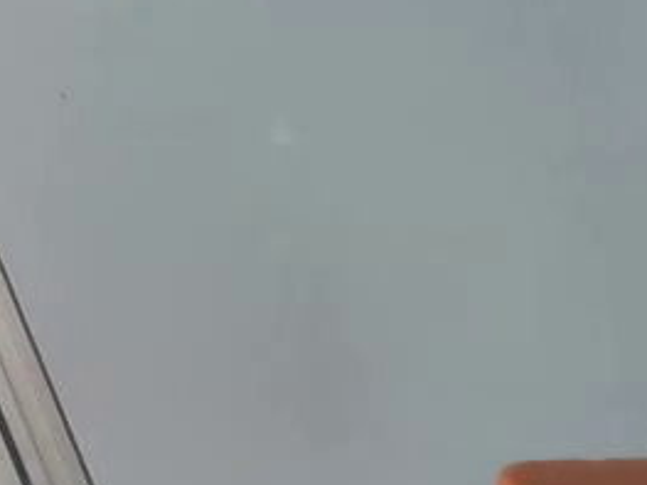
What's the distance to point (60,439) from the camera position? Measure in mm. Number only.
268
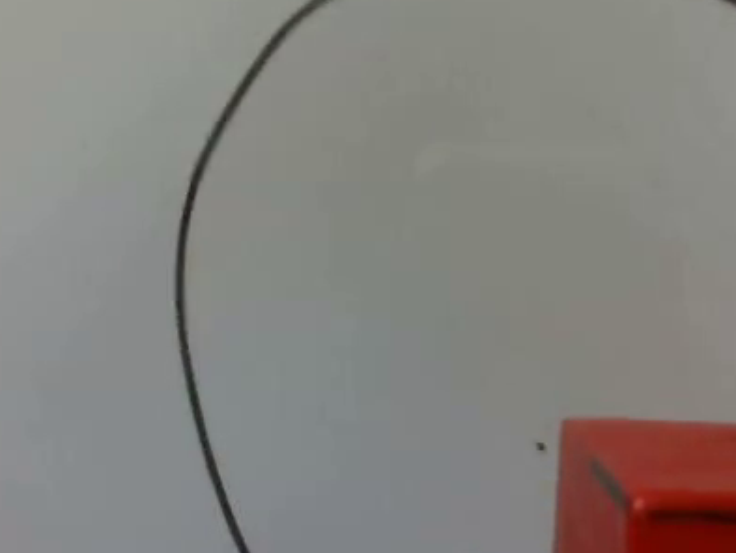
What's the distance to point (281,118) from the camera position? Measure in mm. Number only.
181
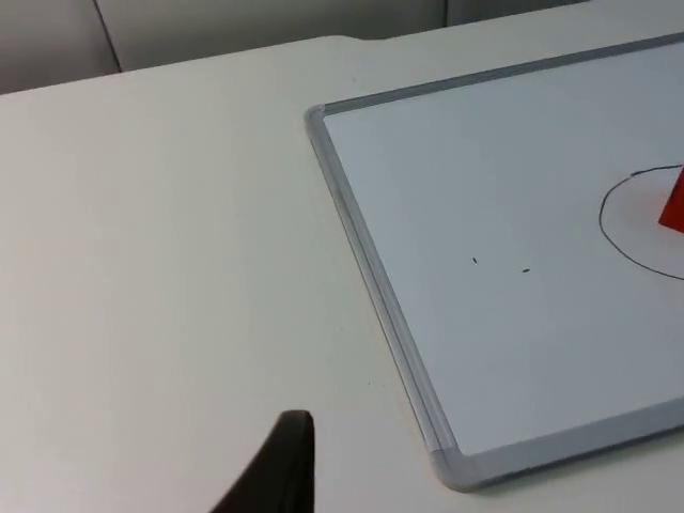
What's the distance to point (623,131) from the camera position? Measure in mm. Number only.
594
